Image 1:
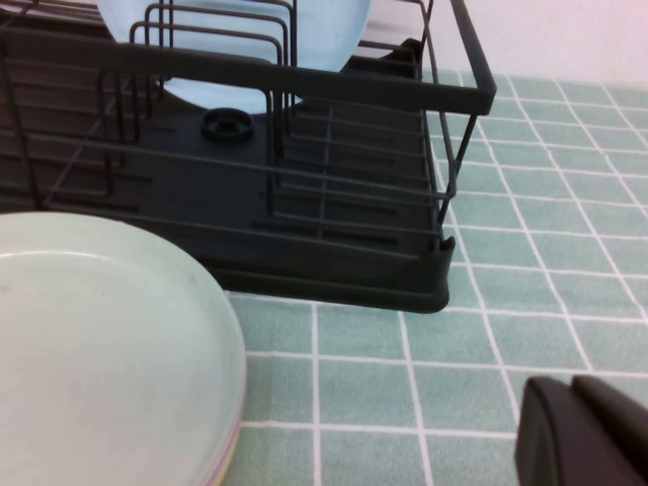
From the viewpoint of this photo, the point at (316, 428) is 30 cm away.
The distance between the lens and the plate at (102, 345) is 30 cm.
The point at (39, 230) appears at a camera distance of 32 cm.
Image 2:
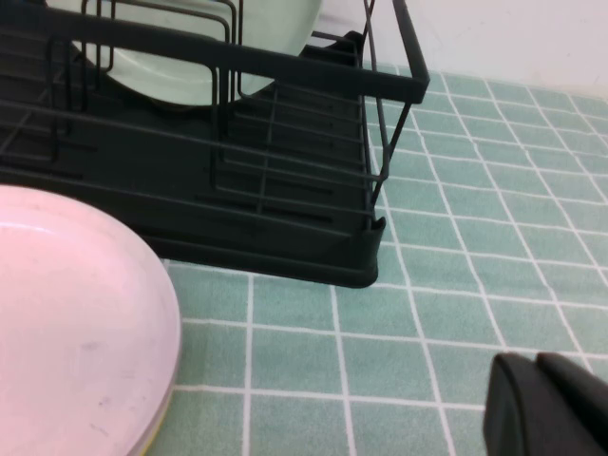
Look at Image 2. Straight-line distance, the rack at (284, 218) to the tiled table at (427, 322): 12 cm.
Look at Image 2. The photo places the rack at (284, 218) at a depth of 39 cm.
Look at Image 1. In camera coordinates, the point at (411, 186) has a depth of 45 cm.
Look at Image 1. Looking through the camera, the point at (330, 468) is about 29 cm away.
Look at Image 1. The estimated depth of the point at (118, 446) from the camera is 27 cm.
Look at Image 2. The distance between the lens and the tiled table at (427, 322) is 36 cm.
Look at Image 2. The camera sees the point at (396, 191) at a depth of 46 cm.
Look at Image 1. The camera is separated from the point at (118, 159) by 42 cm.
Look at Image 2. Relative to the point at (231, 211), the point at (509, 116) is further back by 22 cm.
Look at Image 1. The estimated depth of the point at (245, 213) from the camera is 40 cm.
